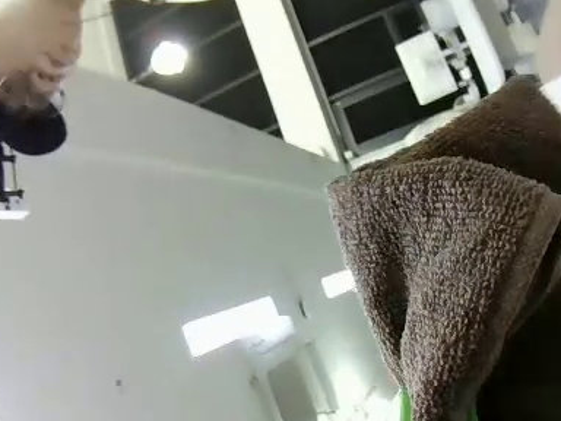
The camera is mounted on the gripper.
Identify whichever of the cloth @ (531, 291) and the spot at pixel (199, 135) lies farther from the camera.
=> the spot at pixel (199, 135)
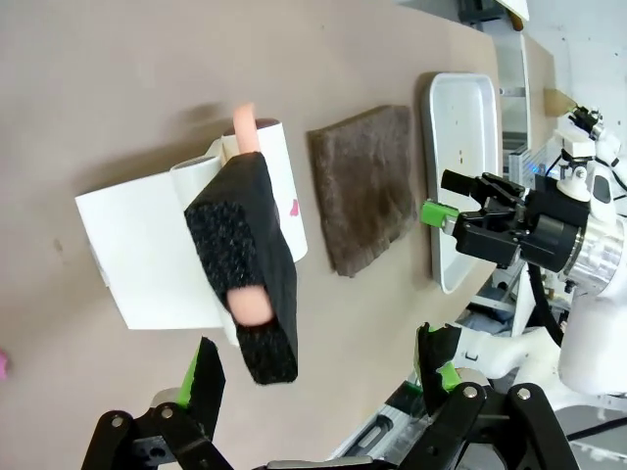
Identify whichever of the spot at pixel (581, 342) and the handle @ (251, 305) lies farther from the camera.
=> the spot at pixel (581, 342)
